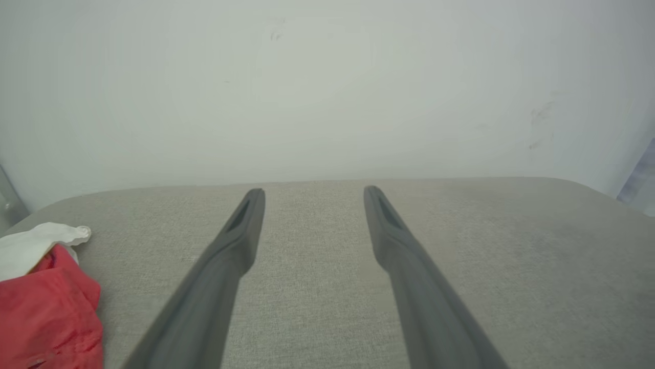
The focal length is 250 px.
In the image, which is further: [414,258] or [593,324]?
[593,324]

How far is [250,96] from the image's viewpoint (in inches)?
21.88

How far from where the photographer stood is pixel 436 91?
2.022 feet

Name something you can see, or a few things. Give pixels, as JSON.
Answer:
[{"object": "garment", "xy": [46, 303]}]

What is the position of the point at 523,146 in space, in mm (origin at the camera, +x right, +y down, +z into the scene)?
(583, -87, 725)

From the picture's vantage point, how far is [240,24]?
1.629ft

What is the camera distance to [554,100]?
680 millimetres

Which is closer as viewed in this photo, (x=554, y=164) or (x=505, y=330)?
(x=505, y=330)

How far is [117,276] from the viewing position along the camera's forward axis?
0.835ft

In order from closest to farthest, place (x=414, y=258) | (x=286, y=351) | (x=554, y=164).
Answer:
(x=414, y=258) → (x=286, y=351) → (x=554, y=164)

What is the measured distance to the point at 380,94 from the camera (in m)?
0.60

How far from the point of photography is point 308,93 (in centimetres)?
57.1

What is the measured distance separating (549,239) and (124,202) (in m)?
0.64

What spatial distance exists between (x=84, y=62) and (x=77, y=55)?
0.058 feet

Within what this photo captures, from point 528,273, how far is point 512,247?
4.4 centimetres

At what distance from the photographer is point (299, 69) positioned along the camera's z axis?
0.55 m

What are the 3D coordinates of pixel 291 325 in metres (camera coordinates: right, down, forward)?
(-0.030, 0.130, 0.217)

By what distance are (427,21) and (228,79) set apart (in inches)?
17.81
